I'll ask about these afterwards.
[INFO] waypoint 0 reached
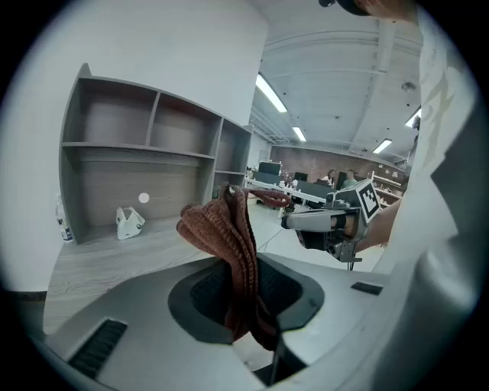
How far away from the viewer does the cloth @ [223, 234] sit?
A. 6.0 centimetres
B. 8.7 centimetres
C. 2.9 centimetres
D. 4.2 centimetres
B. 8.7 centimetres
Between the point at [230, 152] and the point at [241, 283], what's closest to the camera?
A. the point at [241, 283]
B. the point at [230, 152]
A. the point at [241, 283]
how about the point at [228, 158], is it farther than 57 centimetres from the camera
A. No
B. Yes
B. Yes
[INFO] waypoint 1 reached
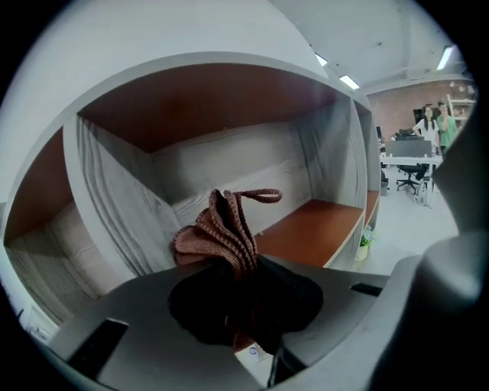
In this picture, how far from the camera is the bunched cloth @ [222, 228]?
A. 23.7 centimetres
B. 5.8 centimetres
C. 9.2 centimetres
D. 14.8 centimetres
C. 9.2 centimetres
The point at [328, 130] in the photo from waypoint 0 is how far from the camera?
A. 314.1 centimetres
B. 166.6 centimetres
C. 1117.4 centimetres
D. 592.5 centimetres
A. 314.1 centimetres
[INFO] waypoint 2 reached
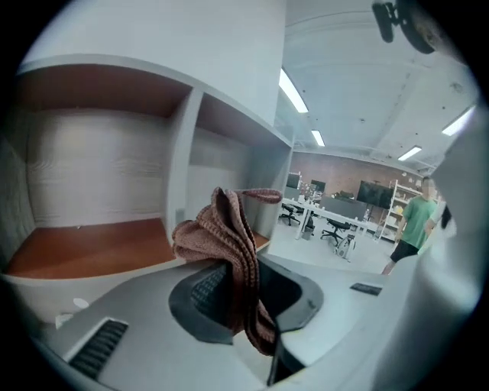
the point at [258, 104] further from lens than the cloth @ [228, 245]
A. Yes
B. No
A. Yes
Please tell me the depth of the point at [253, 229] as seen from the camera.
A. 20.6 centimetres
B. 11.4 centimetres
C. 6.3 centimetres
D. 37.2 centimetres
D. 37.2 centimetres
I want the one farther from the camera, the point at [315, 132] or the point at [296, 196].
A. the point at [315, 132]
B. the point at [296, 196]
A. the point at [315, 132]
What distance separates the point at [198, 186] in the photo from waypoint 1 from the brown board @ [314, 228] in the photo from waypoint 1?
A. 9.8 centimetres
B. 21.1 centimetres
B. 21.1 centimetres
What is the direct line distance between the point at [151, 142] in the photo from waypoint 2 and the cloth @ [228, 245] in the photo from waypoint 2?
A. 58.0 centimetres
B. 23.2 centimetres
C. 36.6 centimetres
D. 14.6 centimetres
B. 23.2 centimetres
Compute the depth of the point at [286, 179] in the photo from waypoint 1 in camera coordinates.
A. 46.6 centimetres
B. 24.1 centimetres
B. 24.1 centimetres
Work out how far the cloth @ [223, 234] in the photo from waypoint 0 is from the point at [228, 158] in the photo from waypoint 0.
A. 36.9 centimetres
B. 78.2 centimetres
B. 78.2 centimetres
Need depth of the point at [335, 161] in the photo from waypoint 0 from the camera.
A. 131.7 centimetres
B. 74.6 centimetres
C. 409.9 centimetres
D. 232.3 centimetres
C. 409.9 centimetres
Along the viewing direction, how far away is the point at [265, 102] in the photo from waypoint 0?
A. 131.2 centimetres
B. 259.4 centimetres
B. 259.4 centimetres
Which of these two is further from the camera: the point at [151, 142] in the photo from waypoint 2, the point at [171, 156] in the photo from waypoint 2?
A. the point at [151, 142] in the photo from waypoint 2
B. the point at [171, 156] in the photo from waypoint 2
A. the point at [151, 142] in the photo from waypoint 2
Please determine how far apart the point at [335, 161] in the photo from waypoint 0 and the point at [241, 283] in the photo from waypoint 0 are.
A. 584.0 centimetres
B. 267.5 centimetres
A. 584.0 centimetres
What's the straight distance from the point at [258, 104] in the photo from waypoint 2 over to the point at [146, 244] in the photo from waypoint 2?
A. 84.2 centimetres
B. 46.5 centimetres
B. 46.5 centimetres
